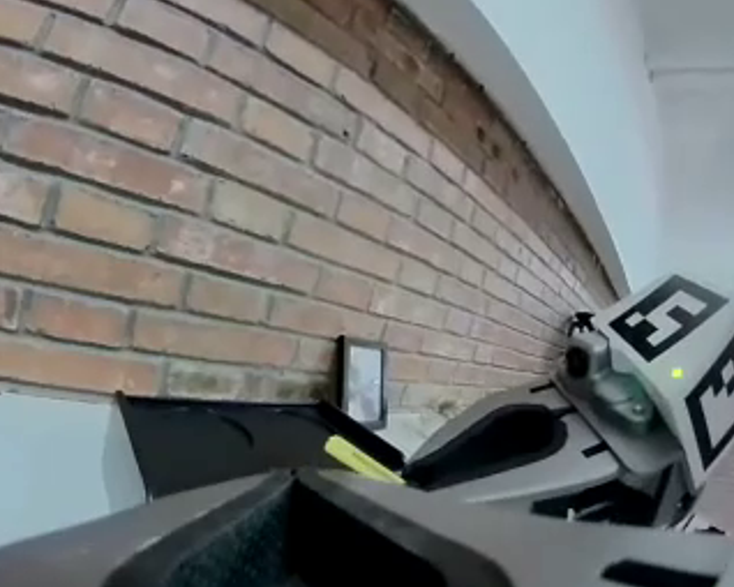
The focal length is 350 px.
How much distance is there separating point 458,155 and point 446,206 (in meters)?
0.110

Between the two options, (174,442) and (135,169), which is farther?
(135,169)

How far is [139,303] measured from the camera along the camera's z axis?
1.116ft

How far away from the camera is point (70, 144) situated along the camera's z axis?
0.843ft

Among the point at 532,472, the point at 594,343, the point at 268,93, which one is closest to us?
the point at 532,472

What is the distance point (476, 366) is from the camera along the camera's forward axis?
91.7 centimetres

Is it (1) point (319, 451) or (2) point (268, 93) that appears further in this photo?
(2) point (268, 93)

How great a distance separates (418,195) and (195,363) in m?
0.472

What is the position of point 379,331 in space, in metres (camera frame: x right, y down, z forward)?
(0.023, 0.068, 0.626)

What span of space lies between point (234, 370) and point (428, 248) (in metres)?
0.424

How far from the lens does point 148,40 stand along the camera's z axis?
285 millimetres

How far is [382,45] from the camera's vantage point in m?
0.510

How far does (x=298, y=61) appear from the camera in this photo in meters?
0.419

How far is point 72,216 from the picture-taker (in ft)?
0.897

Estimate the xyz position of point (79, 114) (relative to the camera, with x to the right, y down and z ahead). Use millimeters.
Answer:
(-287, -191, 256)

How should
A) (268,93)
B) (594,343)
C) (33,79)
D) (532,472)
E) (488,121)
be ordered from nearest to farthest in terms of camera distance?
1. (532,472)
2. (594,343)
3. (33,79)
4. (268,93)
5. (488,121)

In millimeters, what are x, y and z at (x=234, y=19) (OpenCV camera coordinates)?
(-149, -346, 345)

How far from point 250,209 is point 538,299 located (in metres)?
1.019

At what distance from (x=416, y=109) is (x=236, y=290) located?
44.6 cm

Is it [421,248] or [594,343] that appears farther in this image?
[421,248]

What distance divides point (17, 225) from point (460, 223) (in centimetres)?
74.3

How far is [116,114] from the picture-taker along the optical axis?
283mm

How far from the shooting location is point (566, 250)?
4.106ft
